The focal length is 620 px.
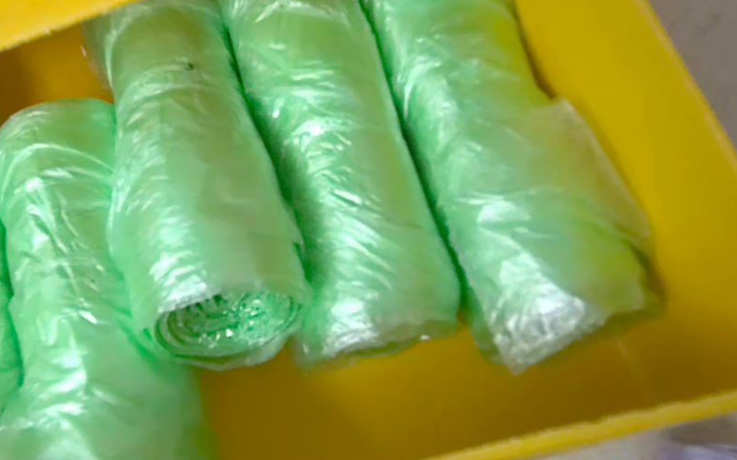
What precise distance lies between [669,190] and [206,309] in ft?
0.295

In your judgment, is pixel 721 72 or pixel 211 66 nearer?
pixel 211 66

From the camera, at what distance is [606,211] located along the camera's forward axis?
132 millimetres

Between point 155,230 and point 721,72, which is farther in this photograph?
point 721,72

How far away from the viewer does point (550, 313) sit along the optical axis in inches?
4.96

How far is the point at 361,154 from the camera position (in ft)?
0.437

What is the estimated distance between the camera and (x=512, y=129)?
137mm

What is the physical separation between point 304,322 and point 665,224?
0.070 m

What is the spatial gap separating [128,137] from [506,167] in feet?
0.258

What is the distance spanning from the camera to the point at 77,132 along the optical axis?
139mm

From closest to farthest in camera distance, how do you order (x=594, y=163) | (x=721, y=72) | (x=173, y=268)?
(x=173, y=268)
(x=594, y=163)
(x=721, y=72)

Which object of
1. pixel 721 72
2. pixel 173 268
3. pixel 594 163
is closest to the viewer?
pixel 173 268

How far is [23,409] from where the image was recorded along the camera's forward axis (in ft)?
0.390

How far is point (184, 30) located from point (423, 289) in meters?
0.073

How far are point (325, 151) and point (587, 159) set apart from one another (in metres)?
0.053

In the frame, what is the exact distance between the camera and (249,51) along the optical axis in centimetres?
13.5

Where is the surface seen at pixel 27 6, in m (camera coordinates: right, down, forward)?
(-0.069, -0.042, 0.115)

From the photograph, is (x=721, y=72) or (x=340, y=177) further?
(x=721, y=72)

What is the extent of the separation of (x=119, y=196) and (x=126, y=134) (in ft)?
0.041

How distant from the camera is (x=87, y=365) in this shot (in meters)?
0.120

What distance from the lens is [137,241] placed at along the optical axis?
4.71 inches

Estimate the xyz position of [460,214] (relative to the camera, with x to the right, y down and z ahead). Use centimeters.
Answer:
(1.7, -0.3, 13.4)

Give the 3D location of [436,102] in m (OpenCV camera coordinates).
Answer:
(0.013, -0.026, 0.139)
